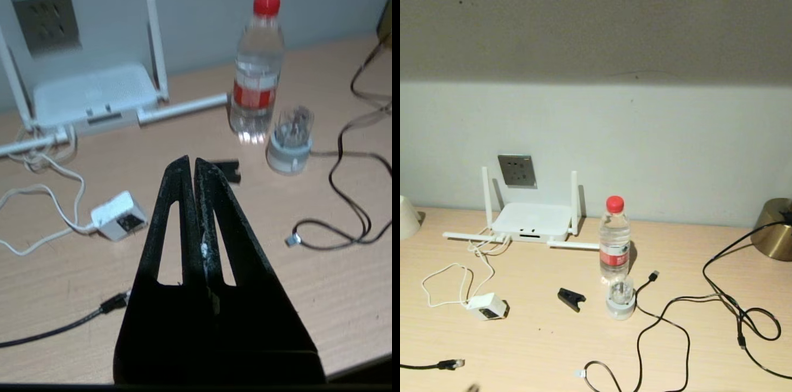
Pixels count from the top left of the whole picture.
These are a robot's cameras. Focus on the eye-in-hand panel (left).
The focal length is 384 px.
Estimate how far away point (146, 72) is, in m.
0.682
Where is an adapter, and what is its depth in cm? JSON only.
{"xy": [119, 223], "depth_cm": 48.7}
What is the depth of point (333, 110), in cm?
63.9
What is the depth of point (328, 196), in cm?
53.1
